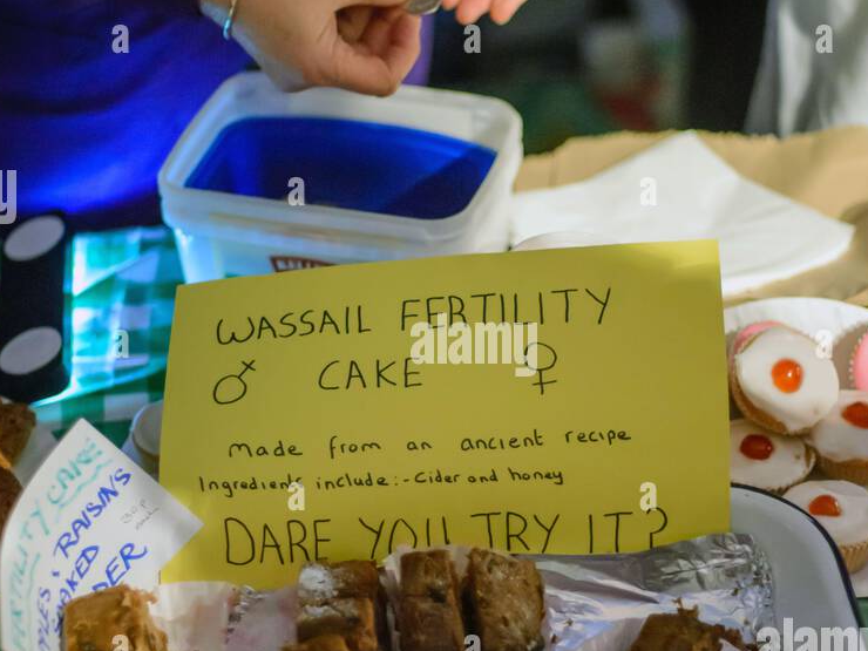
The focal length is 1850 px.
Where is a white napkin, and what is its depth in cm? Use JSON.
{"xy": [689, 215], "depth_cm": 119.9}
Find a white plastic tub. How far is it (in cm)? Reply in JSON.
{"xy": [338, 181], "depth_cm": 104.9}
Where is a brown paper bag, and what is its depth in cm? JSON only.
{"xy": [806, 177], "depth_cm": 123.0}
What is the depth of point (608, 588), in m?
0.907
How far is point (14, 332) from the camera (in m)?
1.058
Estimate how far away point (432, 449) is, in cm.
90.6
